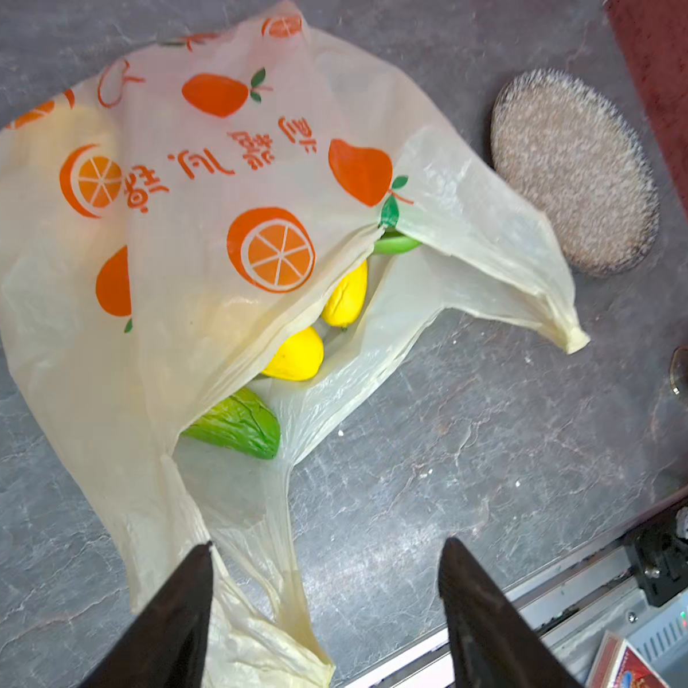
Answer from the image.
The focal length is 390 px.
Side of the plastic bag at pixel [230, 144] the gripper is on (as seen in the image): right
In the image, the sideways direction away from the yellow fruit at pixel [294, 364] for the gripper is right.
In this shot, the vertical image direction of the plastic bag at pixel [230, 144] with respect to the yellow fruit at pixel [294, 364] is up.
